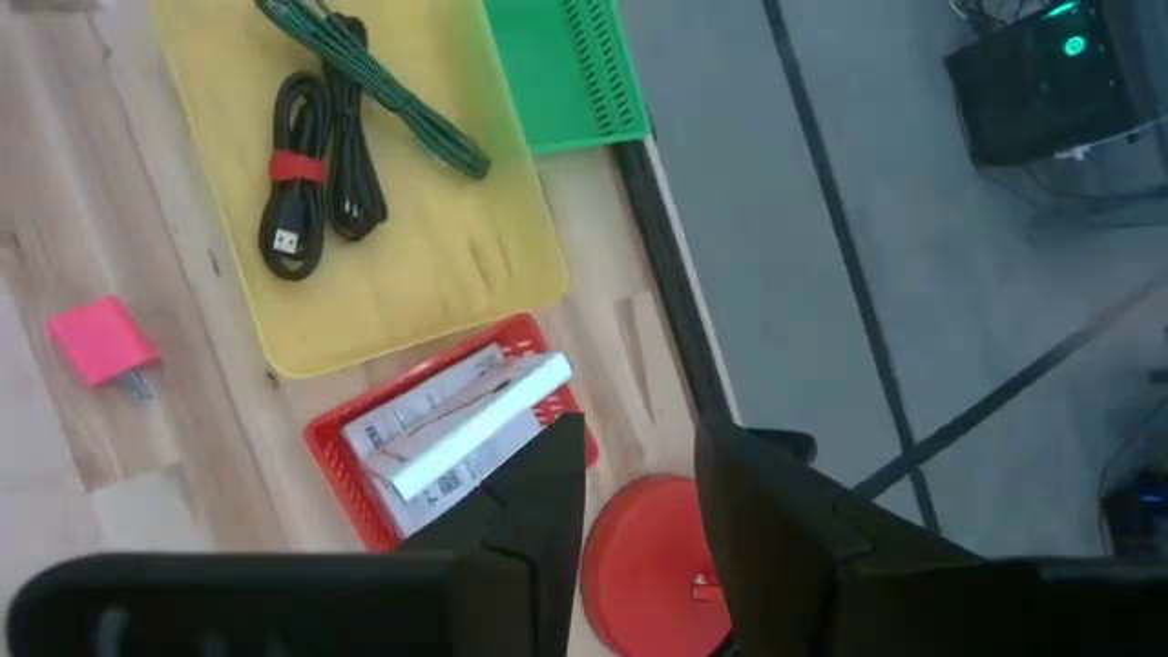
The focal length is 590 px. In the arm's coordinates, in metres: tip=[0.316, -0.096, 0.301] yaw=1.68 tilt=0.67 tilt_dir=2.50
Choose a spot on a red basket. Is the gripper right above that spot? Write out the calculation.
Red basket: at (517, 336)
Spot straight below the gripper: (379, 409)
Offset right in the image ~ 0.086 m
Offset up in the image ~ 0.049 m
Image right, in the arm's axes = (cos(yaw), sin(yaw)) = (cos(1.68), sin(1.68)) = (-0.109, 0.994)
Image up, in the arm's axes = (-sin(yaw), cos(yaw)) = (-0.994, -0.109)
Move = offset right * image right + offset up * image up = 0.086 * (-0.109, 0.994) + 0.049 * (-0.994, -0.109) = (-0.058, 0.080) m
Goal = tip + move = (0.316, -0.096) + (-0.058, 0.080) = (0.258, -0.016) m
Length of the move = sqrt((-0.058)**2 + 0.080**2) = 0.099 m
Lined up (within 0.02 m)? 0.099 >= 0.02, so no
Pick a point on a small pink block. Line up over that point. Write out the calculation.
Small pink block: at (106, 347)
Spot straight below the gripper: (379, 409)
Offset right in the image ~ -0.138 m
Offset up in the image ~ 0.032 m
Image right, in the arm's axes = (cos(yaw), sin(yaw)) = (cos(1.68), sin(1.68)) = (-0.109, 0.994)
Image up, in the arm's axes = (-sin(yaw), cos(yaw)) = (-0.994, -0.109)
Move = offset right * image right + offset up * image up = -0.138 * (-0.109, 0.994) + 0.032 * (-0.994, -0.109) = (-0.017, -0.141) m
Goal = tip + move = (0.316, -0.096) + (-0.017, -0.141) = (0.299, -0.237) m
Length of the move = sqrt((-0.017)**2 + (-0.141)**2) = 0.142 m
Lined up before moving (within 0.02 m)? 0.142 >= 0.02, so no
